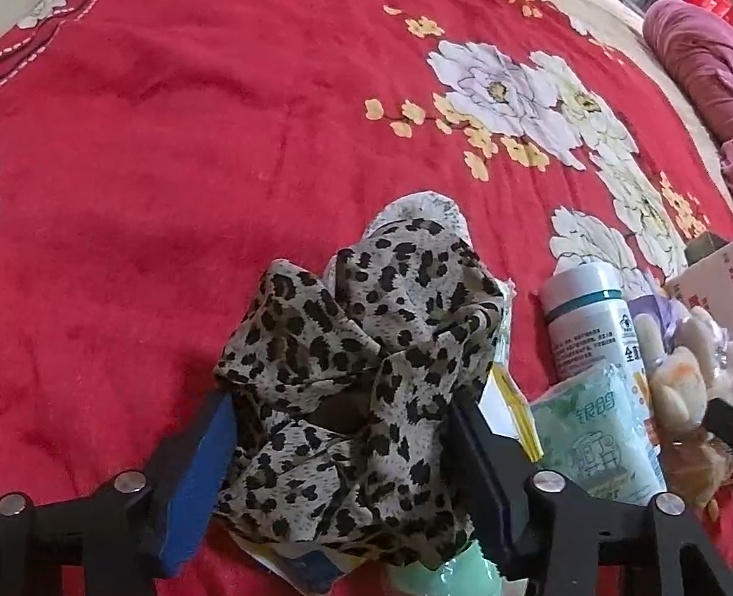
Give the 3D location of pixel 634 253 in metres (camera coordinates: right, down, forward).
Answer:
(0.213, -0.033, 0.293)

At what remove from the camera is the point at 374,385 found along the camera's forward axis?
106 millimetres

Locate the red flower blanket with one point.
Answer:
(185,100)

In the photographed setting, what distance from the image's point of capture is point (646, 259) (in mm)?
299

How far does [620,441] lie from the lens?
0.151 meters

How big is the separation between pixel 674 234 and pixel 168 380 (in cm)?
46.1

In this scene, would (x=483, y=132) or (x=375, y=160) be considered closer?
(x=375, y=160)

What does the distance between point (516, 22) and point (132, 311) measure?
1.741ft

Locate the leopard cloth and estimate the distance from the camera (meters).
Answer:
[360,366], 0.108 meters

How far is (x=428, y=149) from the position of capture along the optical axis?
25.1cm

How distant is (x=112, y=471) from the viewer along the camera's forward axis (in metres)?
0.118

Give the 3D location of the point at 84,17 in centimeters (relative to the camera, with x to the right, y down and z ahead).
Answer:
(-19.4, -19.5, 20.4)

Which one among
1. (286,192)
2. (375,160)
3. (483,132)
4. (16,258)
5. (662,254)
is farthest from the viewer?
(662,254)

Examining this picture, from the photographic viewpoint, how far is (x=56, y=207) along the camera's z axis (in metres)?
0.147

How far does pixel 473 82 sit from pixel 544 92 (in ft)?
0.332

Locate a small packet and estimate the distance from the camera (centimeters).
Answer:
[311,565], 11.4 centimeters

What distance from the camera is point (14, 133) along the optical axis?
15.3 cm

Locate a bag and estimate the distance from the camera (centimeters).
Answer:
(447, 576), 11.5 centimeters

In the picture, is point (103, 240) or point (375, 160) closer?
point (103, 240)

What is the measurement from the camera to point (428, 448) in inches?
4.04

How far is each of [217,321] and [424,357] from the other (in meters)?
0.086
